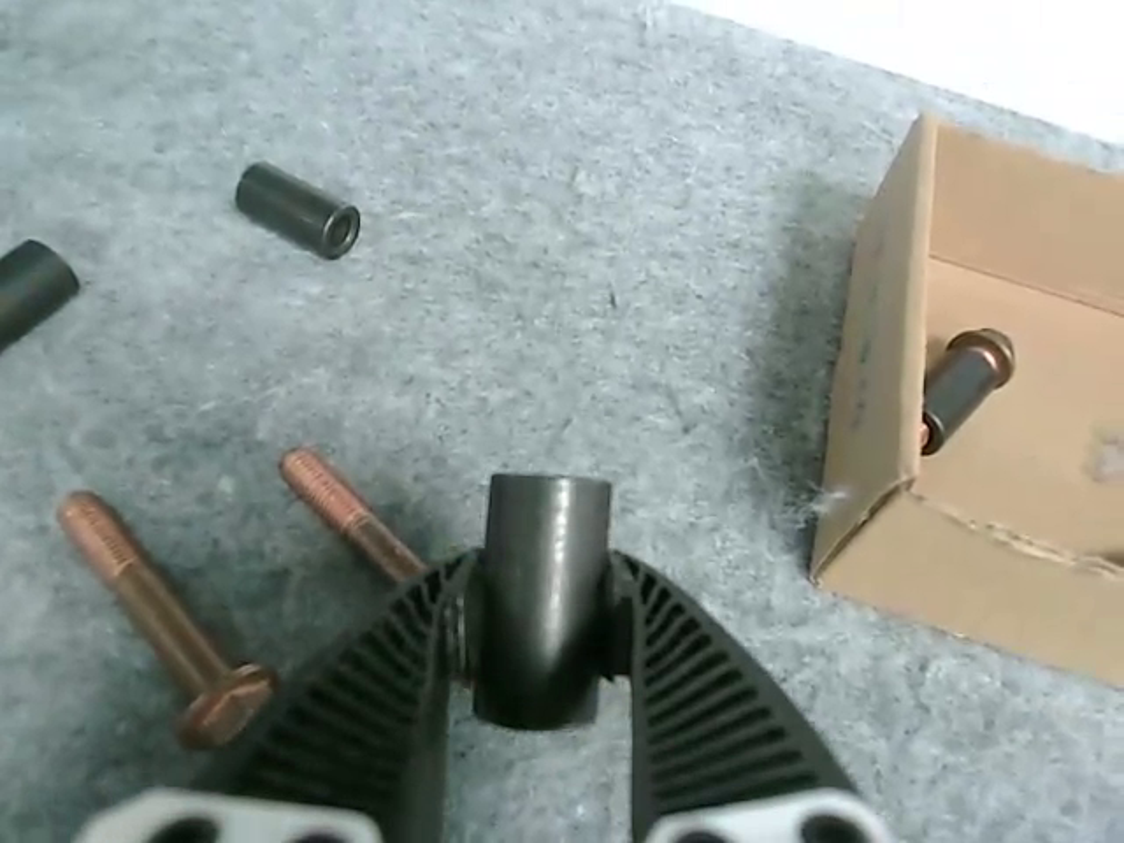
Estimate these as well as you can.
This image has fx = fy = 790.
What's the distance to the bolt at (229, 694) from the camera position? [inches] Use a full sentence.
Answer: Along the camera's viewing axis, the bolt at (229, 694) is 6.1 in out.
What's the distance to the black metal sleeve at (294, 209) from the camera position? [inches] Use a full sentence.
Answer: Along the camera's viewing axis, the black metal sleeve at (294, 209) is 9.4 in out.
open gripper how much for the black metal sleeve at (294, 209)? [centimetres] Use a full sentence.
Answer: The breadth of the black metal sleeve at (294, 209) is about 1.7 cm.
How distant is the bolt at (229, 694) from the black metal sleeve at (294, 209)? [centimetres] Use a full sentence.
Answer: The straight-line distance between the black metal sleeve at (294, 209) and the bolt at (229, 694) is 14.5 cm.
